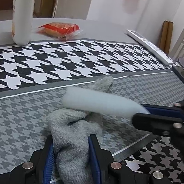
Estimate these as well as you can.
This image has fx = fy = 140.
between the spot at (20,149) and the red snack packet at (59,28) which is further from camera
the red snack packet at (59,28)

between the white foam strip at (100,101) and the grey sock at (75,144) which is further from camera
the white foam strip

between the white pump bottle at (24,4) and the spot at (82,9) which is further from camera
the spot at (82,9)

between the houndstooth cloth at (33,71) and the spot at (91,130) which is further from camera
the houndstooth cloth at (33,71)

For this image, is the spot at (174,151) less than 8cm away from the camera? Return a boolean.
false

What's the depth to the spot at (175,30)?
75.6in

